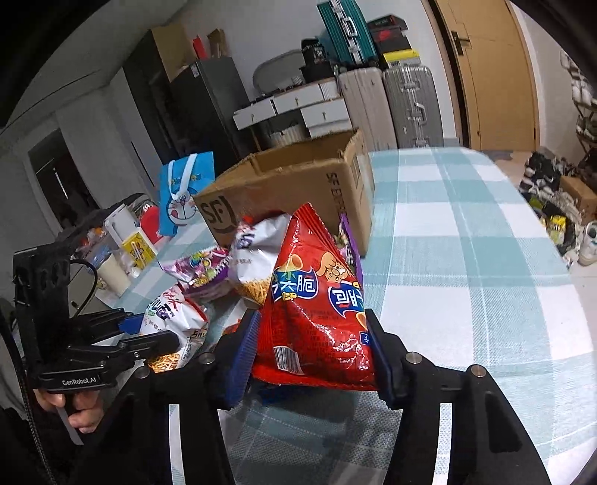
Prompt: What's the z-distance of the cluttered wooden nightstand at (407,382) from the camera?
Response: Not in view.

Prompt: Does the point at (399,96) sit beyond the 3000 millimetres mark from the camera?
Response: No.

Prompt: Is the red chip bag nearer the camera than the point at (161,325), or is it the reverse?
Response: The red chip bag.

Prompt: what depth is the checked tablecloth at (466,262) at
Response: 197 millimetres.

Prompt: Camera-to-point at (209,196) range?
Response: 264 millimetres.

